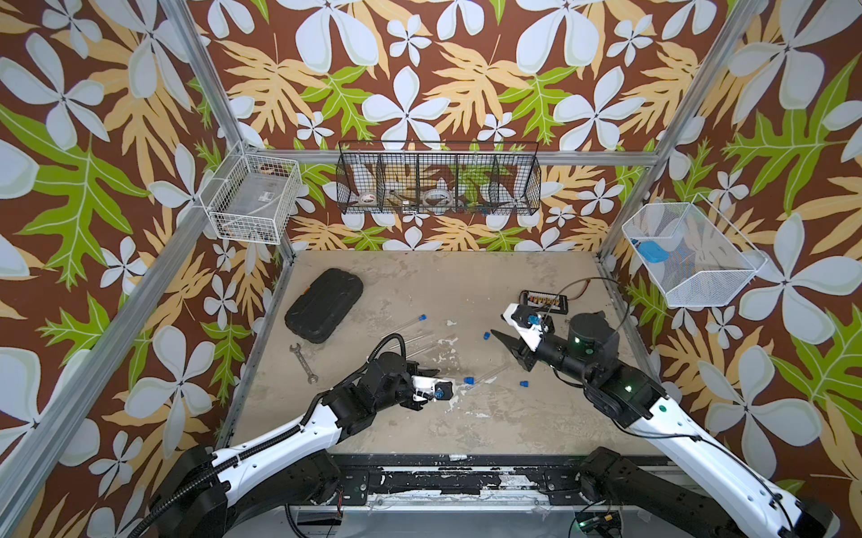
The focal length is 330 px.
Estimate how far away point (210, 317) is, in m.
0.834
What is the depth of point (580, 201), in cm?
109.6
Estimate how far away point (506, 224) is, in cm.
117.3
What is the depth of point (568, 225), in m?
1.175
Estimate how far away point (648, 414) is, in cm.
47.2
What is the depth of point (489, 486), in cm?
76.7
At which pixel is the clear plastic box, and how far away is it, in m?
(259, 195), 0.875 m
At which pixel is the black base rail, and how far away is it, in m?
(529, 480), 0.768 m
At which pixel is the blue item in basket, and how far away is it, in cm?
(654, 253), 86.8 cm
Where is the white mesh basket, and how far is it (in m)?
(674, 241), 0.899 m
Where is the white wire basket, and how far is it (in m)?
(253, 199), 0.873 m
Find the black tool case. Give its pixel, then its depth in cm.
(324, 305), 100.5 cm
